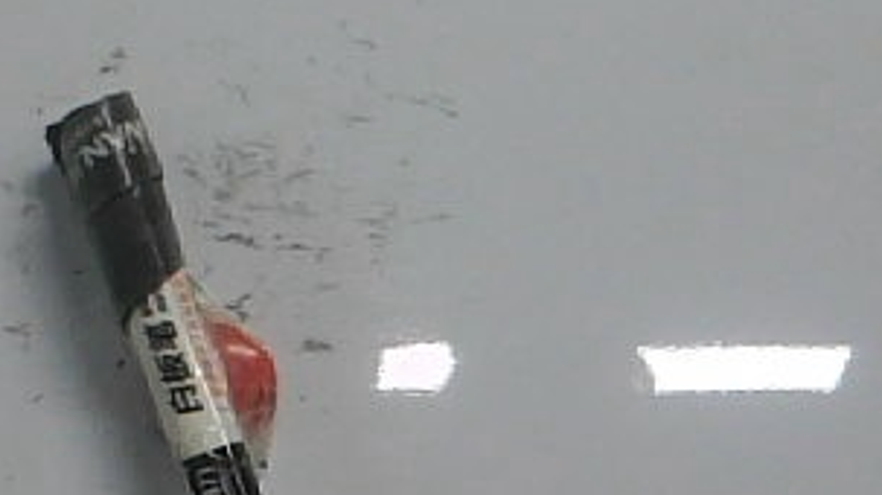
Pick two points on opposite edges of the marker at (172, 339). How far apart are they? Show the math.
Physical size ≈ 1.9 cm
Edge pixels: (132, 355), (213, 323)
Apparent size = √((213 - 132)² + (355 - 323)²) = 87 px
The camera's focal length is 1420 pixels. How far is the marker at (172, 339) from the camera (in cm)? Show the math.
Distance from the camera = focal length · physical size / apparent size = 1420 · 1.9 / 87 = 31.0 cm
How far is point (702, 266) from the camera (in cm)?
33.4
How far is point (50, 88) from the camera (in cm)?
33.2
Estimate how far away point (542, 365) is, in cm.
33.1
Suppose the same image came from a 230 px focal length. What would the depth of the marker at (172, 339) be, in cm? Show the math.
Distance from the camera = focal length · physical size / apparent size = 230 · 1.9 / 87 = 5.0 cm
